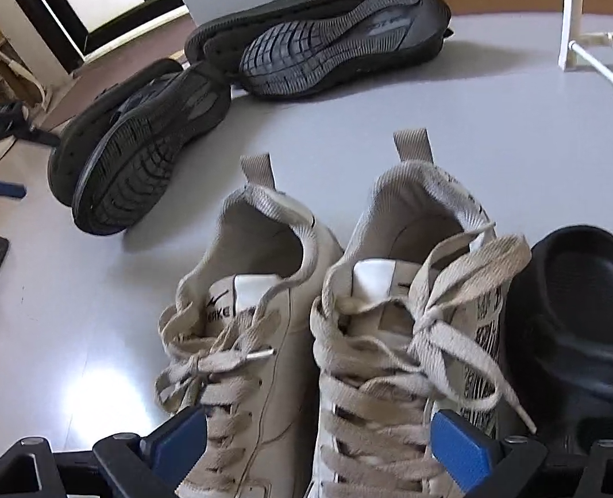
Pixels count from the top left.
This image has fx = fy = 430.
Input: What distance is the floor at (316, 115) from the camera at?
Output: 51.7 centimeters
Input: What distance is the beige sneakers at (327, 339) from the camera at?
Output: 19.0 centimeters
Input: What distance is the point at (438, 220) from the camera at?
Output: 25.8 centimeters
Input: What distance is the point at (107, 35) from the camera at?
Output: 118.1 centimeters
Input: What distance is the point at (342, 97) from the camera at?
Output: 52.5 centimeters
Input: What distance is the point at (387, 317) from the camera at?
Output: 20.2 centimeters
